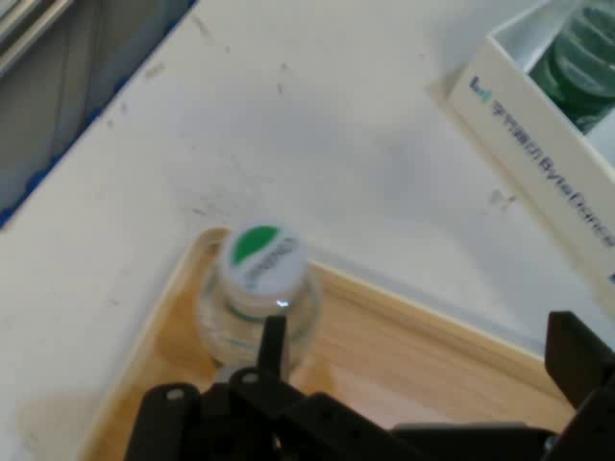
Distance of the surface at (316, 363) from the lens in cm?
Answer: The distance between the camera and the surface at (316, 363) comes out to 39.3 centimeters.
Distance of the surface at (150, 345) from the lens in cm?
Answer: The distance between the camera and the surface at (150, 345) comes out to 39.1 centimeters.
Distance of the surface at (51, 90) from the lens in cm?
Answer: The distance between the camera and the surface at (51, 90) comes out to 47.1 centimeters.
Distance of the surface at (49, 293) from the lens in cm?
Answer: The distance between the camera and the surface at (49, 293) comes out to 40.0 centimeters.
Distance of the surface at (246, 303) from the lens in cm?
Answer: The distance between the camera and the surface at (246, 303) comes out to 21.7 centimeters.
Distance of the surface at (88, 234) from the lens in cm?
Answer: The distance between the camera and the surface at (88, 234) comes out to 41.5 centimeters.
